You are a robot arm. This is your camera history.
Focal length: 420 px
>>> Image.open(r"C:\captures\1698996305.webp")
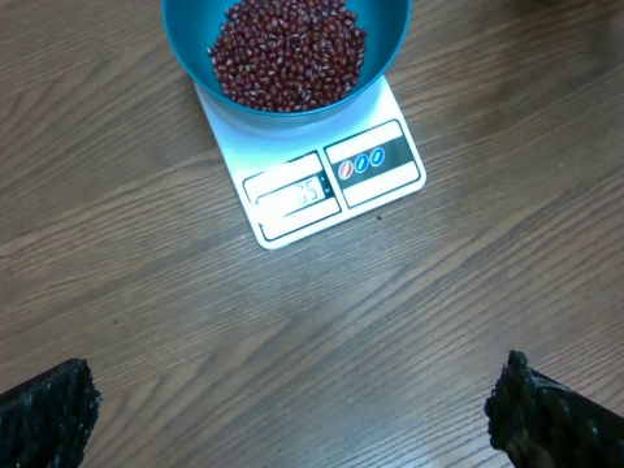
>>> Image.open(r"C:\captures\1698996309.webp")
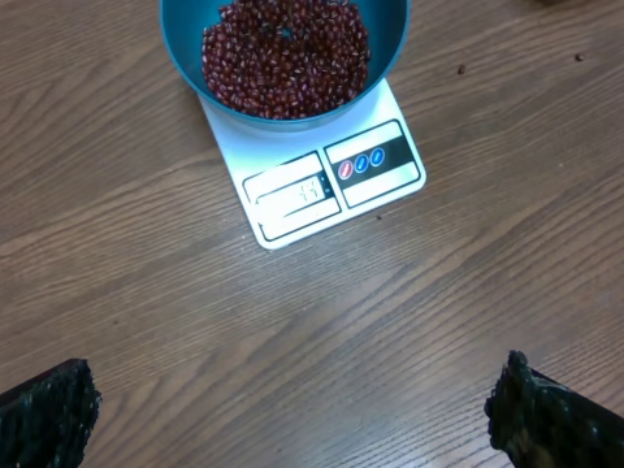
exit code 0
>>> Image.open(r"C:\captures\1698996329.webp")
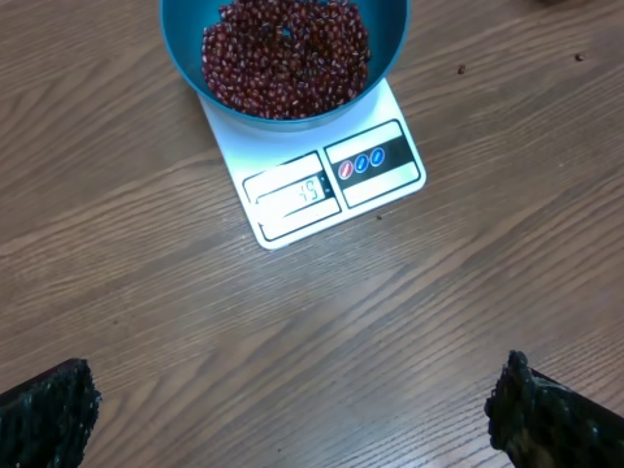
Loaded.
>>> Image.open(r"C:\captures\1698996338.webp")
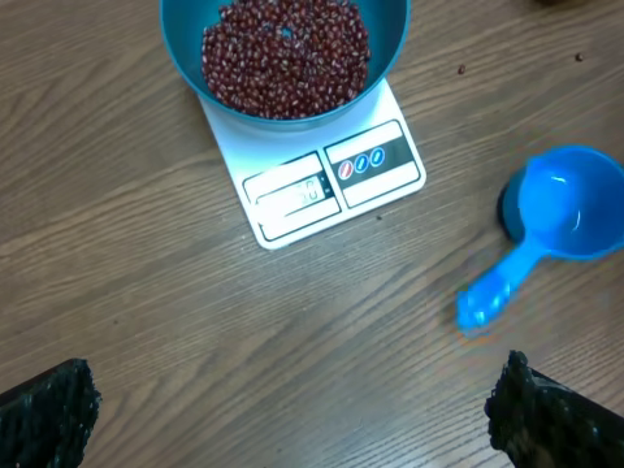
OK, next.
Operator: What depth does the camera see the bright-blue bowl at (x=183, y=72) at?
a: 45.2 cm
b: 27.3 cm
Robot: b: 27.3 cm
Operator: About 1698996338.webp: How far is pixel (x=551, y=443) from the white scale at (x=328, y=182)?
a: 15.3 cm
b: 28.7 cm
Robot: b: 28.7 cm
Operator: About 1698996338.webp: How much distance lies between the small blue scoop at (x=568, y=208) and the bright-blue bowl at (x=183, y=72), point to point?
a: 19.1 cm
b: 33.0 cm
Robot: b: 33.0 cm
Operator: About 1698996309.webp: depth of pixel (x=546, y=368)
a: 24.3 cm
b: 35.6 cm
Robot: b: 35.6 cm
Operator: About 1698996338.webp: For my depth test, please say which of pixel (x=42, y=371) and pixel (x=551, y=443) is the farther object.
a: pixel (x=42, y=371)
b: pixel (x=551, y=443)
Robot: a: pixel (x=42, y=371)
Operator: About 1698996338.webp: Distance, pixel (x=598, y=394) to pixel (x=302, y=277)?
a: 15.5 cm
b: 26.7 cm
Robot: b: 26.7 cm
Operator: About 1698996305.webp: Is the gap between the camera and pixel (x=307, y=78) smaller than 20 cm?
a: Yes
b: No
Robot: b: No
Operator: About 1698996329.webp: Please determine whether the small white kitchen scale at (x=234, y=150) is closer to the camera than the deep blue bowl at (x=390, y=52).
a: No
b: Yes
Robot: a: No
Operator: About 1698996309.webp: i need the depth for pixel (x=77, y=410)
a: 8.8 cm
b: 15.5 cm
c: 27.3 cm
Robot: a: 8.8 cm
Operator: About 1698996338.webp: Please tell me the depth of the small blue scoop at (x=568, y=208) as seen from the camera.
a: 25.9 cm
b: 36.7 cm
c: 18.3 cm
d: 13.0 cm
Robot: b: 36.7 cm
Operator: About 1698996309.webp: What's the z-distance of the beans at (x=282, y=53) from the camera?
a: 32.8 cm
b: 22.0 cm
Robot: a: 32.8 cm
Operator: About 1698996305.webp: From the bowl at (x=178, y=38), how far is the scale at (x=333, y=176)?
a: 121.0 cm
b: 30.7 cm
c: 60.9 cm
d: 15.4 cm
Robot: d: 15.4 cm
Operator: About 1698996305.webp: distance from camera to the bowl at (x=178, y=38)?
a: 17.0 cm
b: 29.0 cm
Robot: b: 29.0 cm
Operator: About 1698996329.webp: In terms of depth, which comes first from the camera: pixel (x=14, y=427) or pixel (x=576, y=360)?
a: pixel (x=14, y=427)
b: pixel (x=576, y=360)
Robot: a: pixel (x=14, y=427)
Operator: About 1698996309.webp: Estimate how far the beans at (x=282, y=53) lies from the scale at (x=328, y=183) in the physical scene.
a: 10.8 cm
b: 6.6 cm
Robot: a: 10.8 cm
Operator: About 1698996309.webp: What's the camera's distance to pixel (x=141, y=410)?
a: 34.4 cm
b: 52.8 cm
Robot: a: 34.4 cm
